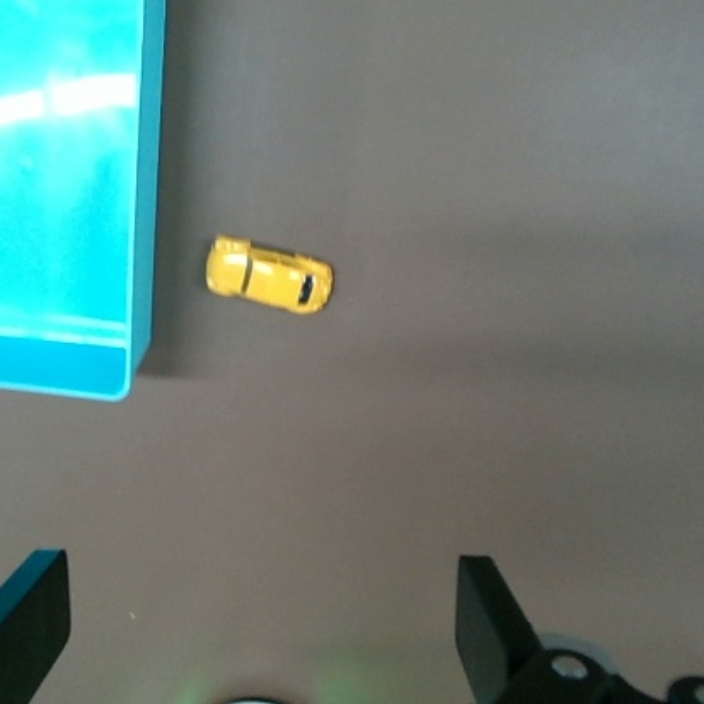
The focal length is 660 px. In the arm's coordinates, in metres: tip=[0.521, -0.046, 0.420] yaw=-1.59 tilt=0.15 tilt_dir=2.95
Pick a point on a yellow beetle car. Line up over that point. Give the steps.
Yellow beetle car: at (294, 283)
Spot straight below the gripper: (305, 304)
Error right in the picture ≈ -0.008 m
Error up in the picture ≈ 0.019 m
Picture right, in the arm's axes = (cos(yaw), sin(yaw)) = (cos(-1.59), sin(-1.59)) = (-0.019, -1.000)
Picture up, in the arm's axes = (-sin(yaw), cos(yaw)) = (1.000, -0.019)
Move = error right × picture right + error up × picture up = -0.008 × (-0.019, -1.000) + 0.019 × (1.000, -0.019) = (0.019, 0.008) m
Target = tip + move = (0.521, -0.046) + (0.019, 0.008) = (0.540, -0.038) m
Distance to move = √(0.019² + 0.008²) = 0.021 m
Lined up before moving (within 0.02 m)? 0.021 ≥ 0.02, so no
